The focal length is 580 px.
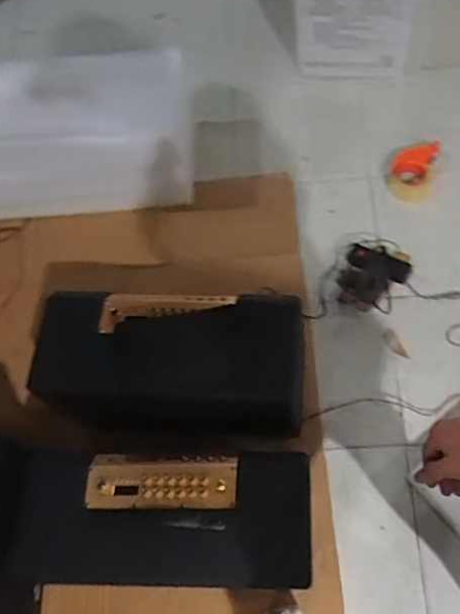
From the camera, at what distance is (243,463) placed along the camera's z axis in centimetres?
106.6

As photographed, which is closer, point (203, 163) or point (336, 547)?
point (336, 547)

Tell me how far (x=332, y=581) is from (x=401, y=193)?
962 millimetres

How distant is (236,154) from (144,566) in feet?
3.858

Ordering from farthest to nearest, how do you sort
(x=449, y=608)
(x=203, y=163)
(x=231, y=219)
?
(x=203, y=163) > (x=231, y=219) > (x=449, y=608)

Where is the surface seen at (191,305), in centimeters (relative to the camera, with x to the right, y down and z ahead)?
(-7.9, -0.2, 122.6)

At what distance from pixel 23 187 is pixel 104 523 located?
0.914m

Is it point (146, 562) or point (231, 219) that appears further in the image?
point (231, 219)

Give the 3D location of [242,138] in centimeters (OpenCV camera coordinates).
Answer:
(3.6, -48.4, 172.9)

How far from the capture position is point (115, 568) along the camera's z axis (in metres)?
1.005

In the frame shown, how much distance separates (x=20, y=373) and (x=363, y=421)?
862 mm

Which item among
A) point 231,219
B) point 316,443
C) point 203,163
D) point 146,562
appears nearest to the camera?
point 146,562

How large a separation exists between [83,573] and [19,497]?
0.176 m

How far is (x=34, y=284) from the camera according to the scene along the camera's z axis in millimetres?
1648

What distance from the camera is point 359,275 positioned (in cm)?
147.3

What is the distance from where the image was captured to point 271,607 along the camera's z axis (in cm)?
119.0

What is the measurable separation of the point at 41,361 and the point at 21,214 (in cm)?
68.5

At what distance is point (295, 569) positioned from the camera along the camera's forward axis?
1004mm

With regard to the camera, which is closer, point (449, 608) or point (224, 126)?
point (449, 608)

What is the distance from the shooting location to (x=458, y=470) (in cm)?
57.1

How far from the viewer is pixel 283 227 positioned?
158.6 centimetres

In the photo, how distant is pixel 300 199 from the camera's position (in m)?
1.578

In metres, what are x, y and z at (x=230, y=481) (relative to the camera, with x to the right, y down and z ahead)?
(0.000, 0.319, 1.046)
